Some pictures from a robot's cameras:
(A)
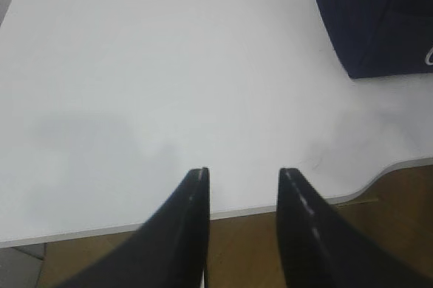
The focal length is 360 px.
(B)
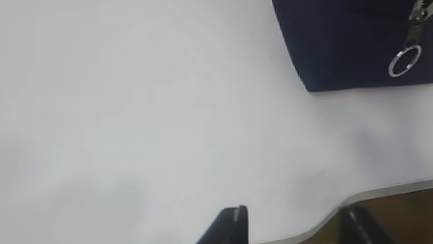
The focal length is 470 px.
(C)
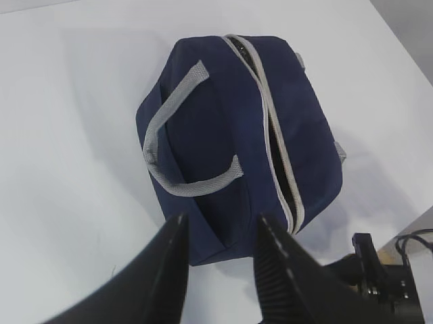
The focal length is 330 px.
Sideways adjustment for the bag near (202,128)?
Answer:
left by 1.8 centimetres
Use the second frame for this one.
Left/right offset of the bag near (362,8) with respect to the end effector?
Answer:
right by 4.9 centimetres
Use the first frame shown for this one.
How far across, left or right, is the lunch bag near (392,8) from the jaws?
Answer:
right by 12.3 centimetres
